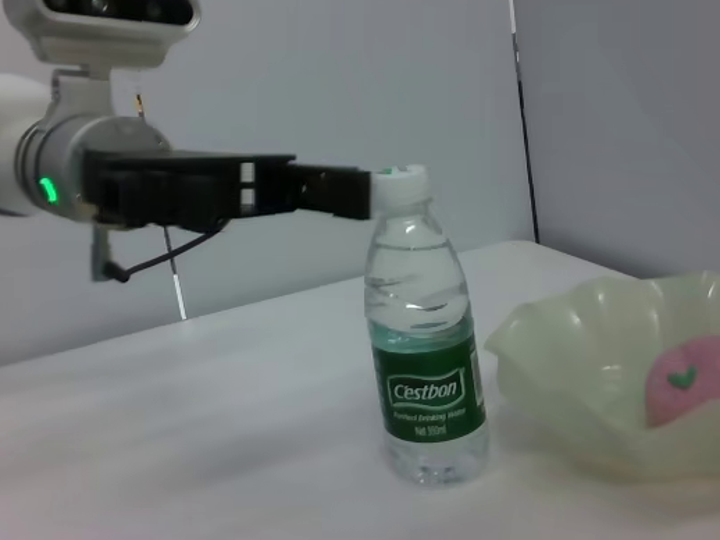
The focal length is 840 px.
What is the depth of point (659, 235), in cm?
74.9
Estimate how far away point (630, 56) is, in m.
0.733
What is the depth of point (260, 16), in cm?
83.0
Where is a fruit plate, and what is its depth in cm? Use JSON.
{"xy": [571, 366], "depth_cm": 55.3}
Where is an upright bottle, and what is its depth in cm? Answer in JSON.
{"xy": [428, 347], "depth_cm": 45.6}
